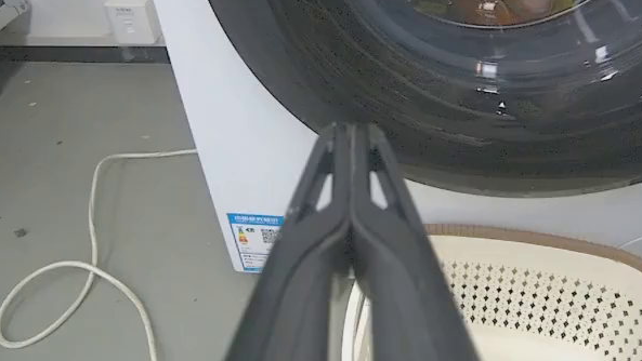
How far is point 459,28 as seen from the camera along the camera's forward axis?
1.491 ft

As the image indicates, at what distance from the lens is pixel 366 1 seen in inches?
17.06

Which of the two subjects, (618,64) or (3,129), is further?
(3,129)

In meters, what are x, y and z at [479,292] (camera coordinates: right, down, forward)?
(0.181, 0.128, 0.617)

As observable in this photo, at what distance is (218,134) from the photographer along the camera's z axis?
55.0 centimetres

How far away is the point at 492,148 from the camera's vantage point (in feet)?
1.479

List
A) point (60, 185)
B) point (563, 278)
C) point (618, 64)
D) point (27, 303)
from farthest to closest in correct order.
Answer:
point (60, 185), point (27, 303), point (563, 278), point (618, 64)

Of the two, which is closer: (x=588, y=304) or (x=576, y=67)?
(x=576, y=67)

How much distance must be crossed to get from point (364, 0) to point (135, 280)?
0.529 meters

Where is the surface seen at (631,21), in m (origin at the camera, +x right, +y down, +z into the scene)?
(0.258, -0.131, 0.408)

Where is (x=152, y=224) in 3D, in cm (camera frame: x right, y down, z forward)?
(-25.6, 6.5, 84.1)

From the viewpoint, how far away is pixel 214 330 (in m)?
0.696

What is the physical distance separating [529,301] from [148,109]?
31.08 inches

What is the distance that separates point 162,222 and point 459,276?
461 mm

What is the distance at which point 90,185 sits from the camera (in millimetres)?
925

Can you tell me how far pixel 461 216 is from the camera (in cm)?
57.3

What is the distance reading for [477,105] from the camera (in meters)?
0.443

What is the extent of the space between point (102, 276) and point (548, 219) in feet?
1.934

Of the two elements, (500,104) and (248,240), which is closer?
(500,104)

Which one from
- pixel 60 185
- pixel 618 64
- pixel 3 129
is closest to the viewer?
pixel 618 64

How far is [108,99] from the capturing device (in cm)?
111.5

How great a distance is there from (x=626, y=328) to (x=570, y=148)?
0.792ft

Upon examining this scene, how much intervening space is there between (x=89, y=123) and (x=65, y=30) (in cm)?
27.9
